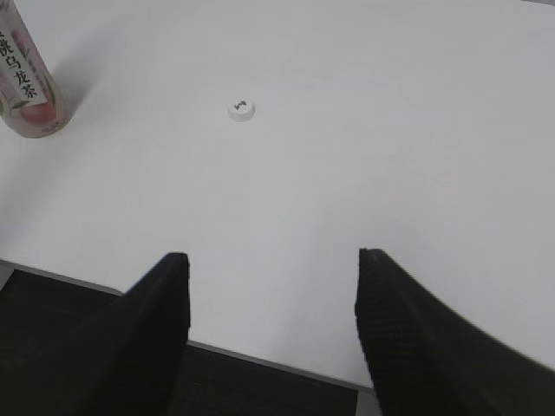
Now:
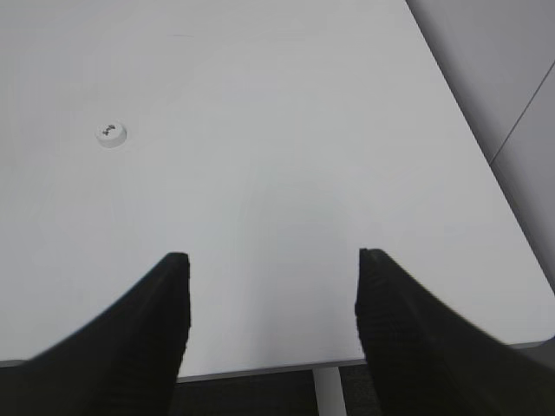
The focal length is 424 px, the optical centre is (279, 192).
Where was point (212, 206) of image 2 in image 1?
[314, 200]
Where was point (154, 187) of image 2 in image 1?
[266, 168]
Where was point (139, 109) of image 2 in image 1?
[271, 92]
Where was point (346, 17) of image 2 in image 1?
[503, 45]
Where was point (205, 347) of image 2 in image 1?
[275, 332]
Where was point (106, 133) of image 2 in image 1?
[237, 107]
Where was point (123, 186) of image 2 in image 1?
[239, 160]
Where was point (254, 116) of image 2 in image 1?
[379, 124]
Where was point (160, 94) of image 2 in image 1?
[294, 82]
